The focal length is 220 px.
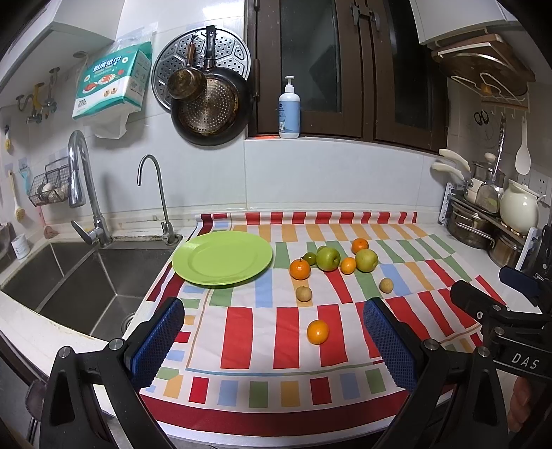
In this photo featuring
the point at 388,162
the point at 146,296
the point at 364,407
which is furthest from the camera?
the point at 388,162

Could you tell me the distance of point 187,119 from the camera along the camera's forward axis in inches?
19.38

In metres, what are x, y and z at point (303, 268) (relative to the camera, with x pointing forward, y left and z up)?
(0.398, -0.051, -0.082)

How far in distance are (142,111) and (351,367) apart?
0.781 meters

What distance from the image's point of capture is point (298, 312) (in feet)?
1.080

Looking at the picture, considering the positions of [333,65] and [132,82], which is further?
[333,65]

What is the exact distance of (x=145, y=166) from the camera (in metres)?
0.575

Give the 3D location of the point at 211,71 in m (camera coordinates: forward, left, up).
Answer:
(0.444, 0.165, 0.402)

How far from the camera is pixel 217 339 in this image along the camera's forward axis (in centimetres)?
27.6

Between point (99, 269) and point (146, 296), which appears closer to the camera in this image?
point (146, 296)

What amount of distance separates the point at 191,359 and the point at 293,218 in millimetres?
478

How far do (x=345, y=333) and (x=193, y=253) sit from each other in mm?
362

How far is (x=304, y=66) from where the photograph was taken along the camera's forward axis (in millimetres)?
548

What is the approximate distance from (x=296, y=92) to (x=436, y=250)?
62.4 centimetres

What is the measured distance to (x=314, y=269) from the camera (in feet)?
1.440

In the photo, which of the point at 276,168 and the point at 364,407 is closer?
the point at 364,407

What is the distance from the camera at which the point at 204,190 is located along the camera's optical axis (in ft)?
2.041

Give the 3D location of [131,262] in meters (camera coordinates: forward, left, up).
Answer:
(0.557, 0.447, -0.111)

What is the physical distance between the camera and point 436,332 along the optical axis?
252 millimetres

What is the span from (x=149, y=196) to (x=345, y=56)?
78.3 cm

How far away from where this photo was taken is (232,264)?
446mm

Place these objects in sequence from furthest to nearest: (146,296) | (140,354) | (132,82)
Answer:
(132,82)
(146,296)
(140,354)

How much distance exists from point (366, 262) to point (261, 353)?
0.884 ft
